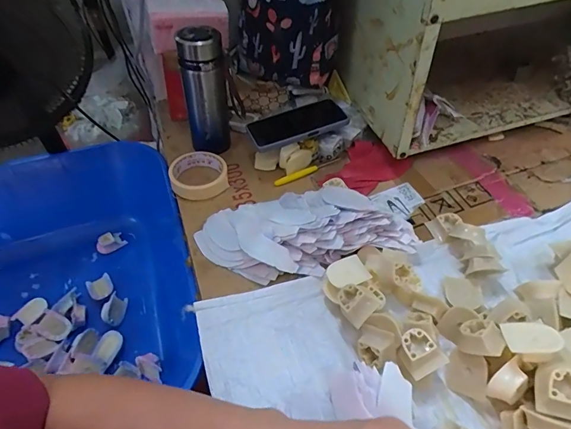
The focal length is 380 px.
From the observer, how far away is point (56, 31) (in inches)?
21.70

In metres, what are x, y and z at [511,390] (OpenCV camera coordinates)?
(0.219, 0.171, 0.372)

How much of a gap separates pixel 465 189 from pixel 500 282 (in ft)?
0.54

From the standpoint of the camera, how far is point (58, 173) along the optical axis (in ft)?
2.63

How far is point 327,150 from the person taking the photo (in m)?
0.66

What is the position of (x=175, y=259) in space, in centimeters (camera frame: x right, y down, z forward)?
(-20.7, 8.6, 72.6)

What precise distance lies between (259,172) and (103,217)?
0.43 metres

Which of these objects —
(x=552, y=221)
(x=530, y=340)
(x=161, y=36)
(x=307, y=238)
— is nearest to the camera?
(x=530, y=340)

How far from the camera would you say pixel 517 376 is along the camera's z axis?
371 millimetres

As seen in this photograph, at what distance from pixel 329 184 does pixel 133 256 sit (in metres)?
0.45

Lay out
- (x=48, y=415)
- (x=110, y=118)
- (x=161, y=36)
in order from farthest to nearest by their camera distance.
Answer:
(x=110, y=118), (x=161, y=36), (x=48, y=415)

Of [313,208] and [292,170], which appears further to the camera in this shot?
[292,170]

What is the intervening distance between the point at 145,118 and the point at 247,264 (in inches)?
30.81

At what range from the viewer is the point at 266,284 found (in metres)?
0.51

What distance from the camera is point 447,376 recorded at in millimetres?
428

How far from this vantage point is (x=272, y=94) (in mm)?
712

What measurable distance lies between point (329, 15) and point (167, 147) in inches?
14.63

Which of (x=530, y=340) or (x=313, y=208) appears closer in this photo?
(x=530, y=340)

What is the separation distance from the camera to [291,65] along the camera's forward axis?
62.6 centimetres

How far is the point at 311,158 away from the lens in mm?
658

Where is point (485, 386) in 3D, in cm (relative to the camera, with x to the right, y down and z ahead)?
(20.5, 17.7, 39.5)

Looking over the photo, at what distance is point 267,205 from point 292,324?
0.18m

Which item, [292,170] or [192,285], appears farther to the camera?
[292,170]
